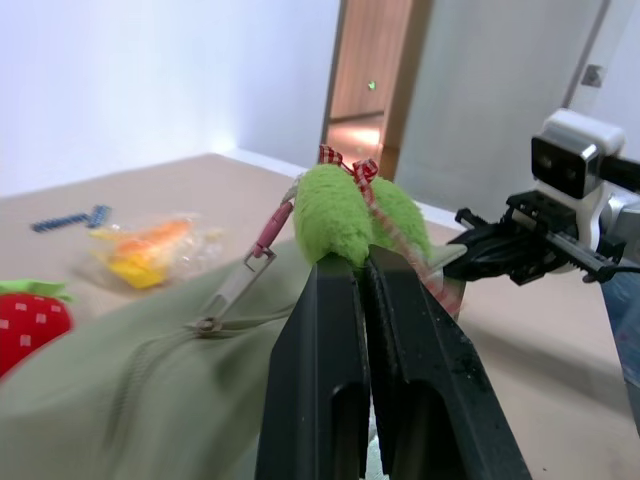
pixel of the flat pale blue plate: flat pale blue plate not found
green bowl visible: N
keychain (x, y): (350, 215)
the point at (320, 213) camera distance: 3.9 inches
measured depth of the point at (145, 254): 15.4 inches
